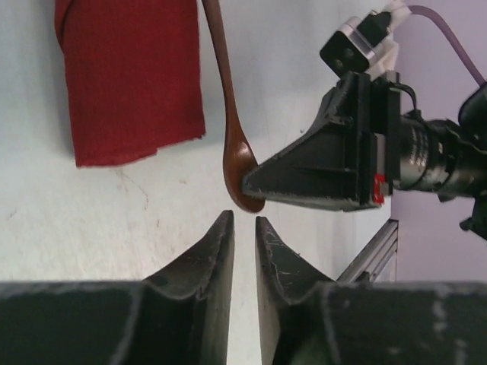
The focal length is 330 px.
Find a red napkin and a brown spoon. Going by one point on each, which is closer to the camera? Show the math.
Red napkin: at (129, 43), depth ≈ 18.1 cm
Brown spoon: at (239, 163), depth ≈ 22.4 cm
Depths: 18.1 < 22.4
Closer: red napkin
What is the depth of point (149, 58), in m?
0.191
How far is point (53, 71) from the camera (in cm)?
17.7
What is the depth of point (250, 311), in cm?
34.6
